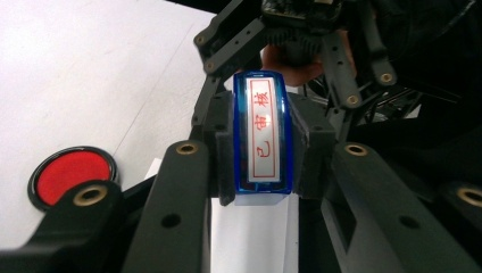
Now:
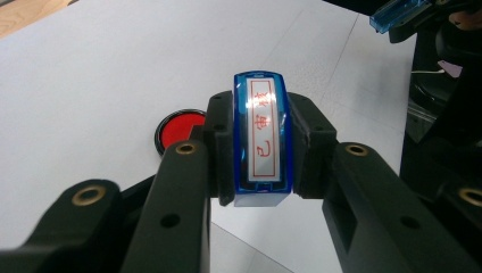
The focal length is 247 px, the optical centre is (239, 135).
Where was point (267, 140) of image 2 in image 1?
moved
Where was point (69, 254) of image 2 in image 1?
on the gripper
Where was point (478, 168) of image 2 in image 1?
hidden
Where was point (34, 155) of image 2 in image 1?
out of view
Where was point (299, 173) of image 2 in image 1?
on the gripper
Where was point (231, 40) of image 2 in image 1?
[119, 63]
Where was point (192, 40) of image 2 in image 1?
[72, 68]
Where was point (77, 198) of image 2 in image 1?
on the gripper
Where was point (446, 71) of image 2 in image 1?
hidden
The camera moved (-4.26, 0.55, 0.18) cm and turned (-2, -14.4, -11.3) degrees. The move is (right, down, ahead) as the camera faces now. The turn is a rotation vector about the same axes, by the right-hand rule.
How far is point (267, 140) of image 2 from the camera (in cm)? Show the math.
In image 1: it moved, so can't triangulate
Depth ~ 9.8 cm
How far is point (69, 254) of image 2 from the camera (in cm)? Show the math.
In image 1: it moves with the camera, so can't triangulate
Depth ~ 4.4 cm
